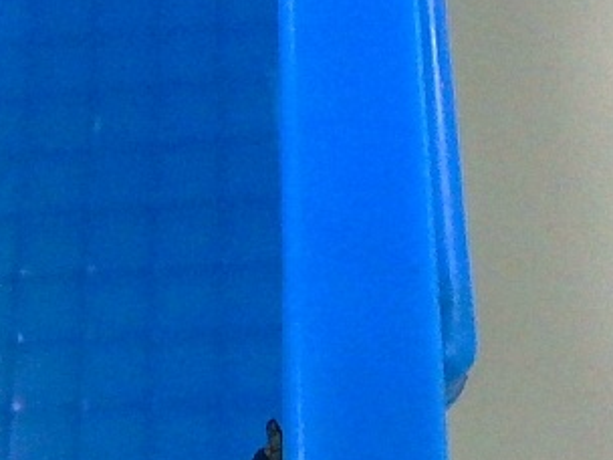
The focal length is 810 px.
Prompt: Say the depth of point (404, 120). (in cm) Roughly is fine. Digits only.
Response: 9

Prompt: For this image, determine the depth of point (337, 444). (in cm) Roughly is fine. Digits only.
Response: 8

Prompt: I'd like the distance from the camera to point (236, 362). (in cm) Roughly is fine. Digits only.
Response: 24

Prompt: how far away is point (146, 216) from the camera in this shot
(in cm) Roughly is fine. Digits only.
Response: 25

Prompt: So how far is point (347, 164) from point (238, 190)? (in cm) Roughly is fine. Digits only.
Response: 17

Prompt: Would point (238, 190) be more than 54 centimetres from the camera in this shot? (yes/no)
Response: no

